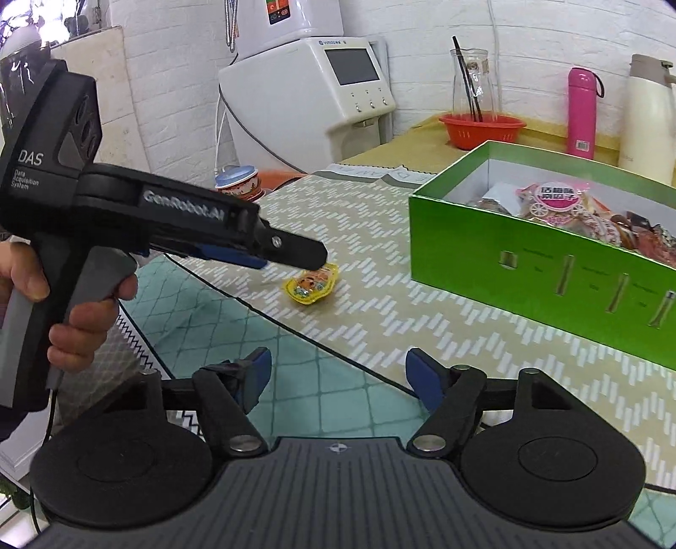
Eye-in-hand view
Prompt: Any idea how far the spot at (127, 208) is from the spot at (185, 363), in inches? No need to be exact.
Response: Straight line: 5 inches.

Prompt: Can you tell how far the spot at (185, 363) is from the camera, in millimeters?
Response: Roughly 199 millimeters.

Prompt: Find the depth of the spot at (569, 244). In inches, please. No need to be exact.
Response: The spot at (569, 244) sits about 6 inches away.

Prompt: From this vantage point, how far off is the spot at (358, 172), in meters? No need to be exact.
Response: Looks like 0.48 meters.

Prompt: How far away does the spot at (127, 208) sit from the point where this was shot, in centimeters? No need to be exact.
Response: Depth: 10 centimeters.

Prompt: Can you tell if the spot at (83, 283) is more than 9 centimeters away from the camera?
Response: yes

